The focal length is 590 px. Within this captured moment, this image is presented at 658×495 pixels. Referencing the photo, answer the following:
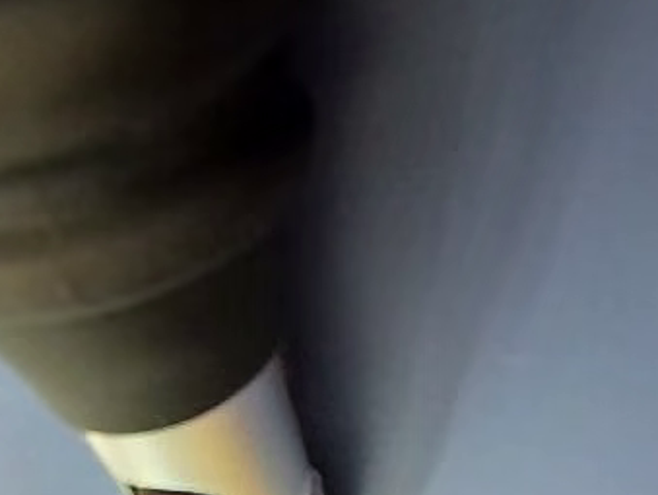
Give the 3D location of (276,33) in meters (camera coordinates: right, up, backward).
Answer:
(-0.007, 0.026, -0.077)

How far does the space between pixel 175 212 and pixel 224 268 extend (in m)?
0.012

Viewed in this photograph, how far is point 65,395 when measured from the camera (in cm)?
8.6

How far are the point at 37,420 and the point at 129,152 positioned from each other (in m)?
0.117

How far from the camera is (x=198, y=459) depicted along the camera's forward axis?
0.094m

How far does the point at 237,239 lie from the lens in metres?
0.082

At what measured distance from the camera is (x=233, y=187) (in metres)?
0.079

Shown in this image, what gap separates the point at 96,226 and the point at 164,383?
27mm

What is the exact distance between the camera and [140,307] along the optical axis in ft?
0.258

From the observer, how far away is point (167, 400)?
0.088m

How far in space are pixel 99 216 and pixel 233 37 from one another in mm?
26

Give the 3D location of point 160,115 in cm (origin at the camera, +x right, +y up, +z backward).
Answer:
(-1.9, 1.4, -6.8)

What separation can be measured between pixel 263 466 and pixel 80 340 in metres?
0.041

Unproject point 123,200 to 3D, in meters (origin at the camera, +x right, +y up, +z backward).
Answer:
(-0.025, 0.005, -0.071)

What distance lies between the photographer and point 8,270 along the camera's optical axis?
7.4cm

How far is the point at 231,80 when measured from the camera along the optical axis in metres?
0.073

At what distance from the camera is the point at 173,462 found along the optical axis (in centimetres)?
9.3

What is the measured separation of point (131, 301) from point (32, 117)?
26 mm
